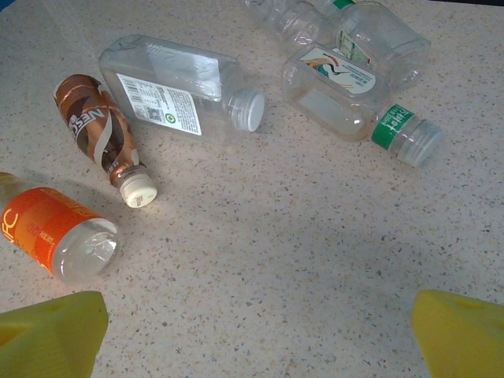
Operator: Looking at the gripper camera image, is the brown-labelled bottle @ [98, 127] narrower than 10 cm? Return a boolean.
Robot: True
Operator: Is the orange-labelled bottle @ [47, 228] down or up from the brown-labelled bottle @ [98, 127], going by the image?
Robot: down
